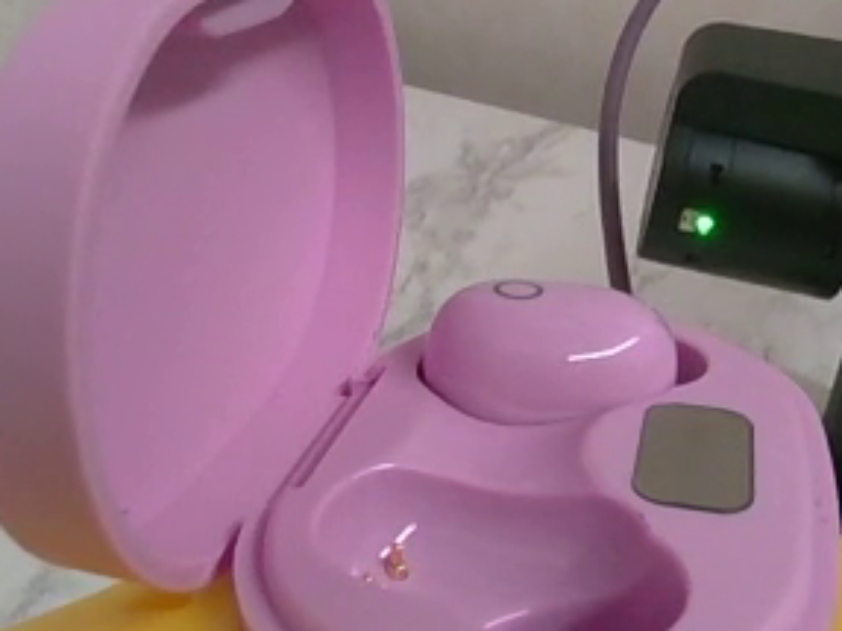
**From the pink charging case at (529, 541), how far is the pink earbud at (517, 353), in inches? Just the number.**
0.7

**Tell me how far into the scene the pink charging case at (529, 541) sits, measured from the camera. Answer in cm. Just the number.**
7.7

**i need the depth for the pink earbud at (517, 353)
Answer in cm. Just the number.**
9.1

